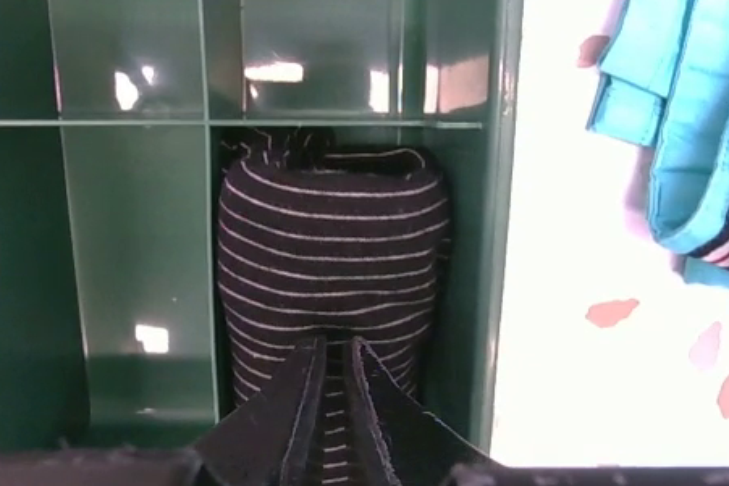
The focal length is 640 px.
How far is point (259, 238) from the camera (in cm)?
15.1
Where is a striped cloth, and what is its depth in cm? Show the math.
Location: (330, 231)
Edges: (224, 309), (427, 337)
Span in the image = sqrt((427 - 224)^2 + (337 - 309)^2) = 205 px
Real span ≈ 5.2 cm
Depth = focal length * real span / span in the image = 640 * 5.2 / 205 = 16.2 cm
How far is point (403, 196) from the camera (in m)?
0.150
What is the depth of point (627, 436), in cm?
24.1
